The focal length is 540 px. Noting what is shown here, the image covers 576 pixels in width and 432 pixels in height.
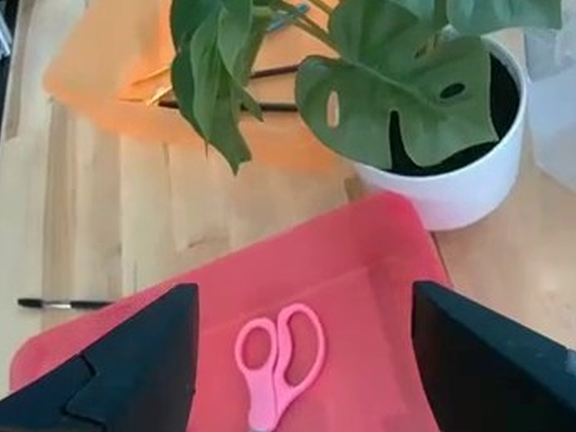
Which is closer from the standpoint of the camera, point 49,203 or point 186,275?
point 186,275

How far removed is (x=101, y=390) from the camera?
0.063 meters

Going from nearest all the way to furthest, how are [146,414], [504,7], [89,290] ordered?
[146,414], [504,7], [89,290]

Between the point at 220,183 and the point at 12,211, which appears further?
the point at 12,211

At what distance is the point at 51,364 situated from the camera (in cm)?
33.3

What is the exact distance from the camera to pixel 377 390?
1.021ft

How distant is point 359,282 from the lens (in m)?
0.343

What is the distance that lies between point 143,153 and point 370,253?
0.225 metres

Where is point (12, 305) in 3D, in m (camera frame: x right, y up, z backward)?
(-0.223, -0.072, -0.429)

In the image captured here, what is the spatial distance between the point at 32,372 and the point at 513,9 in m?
0.317

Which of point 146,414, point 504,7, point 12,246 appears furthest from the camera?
point 12,246

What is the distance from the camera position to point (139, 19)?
20.08 inches

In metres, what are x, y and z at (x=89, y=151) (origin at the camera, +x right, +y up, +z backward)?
(-0.178, 0.058, -0.480)

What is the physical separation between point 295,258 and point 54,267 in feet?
0.734

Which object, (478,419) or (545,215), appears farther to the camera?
(545,215)

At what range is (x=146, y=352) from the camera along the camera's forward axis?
74mm

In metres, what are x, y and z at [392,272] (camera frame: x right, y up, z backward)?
(0.064, -0.035, -0.339)

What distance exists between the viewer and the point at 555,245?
12.43 inches

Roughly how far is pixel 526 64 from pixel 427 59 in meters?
0.085

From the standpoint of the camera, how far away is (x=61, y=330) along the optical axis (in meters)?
0.323

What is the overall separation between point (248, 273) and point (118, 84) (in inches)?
10.69

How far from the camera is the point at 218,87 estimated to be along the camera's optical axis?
0.198m

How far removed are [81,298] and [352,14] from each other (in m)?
0.306
